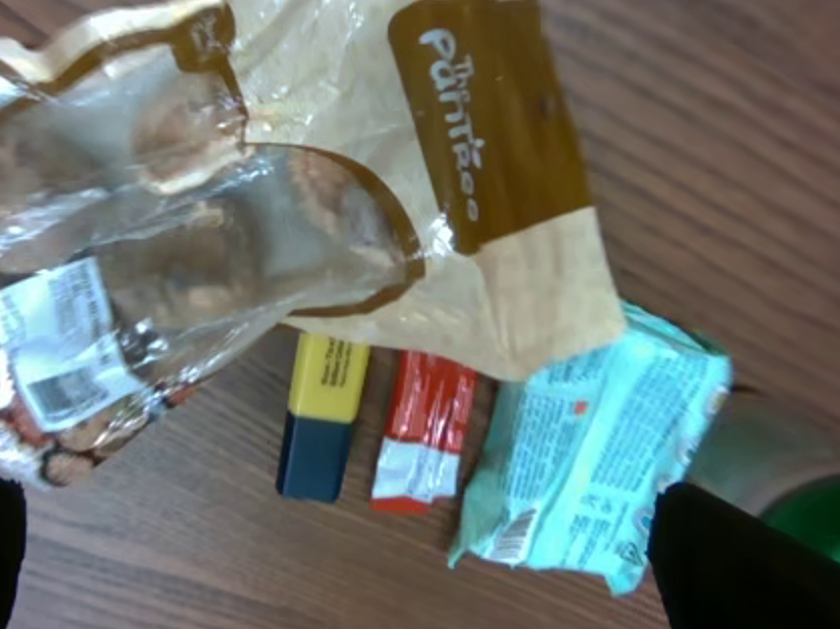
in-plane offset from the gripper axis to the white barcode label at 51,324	88mm left and 23mm down
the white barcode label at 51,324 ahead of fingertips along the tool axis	98mm
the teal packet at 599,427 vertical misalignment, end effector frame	71mm down
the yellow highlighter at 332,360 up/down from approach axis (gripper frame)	49mm down
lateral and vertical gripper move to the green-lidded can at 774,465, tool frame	137mm right and 69mm down
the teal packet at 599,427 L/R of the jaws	Right
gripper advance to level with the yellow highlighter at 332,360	120mm
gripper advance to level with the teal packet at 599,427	112mm
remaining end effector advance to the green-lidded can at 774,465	91mm
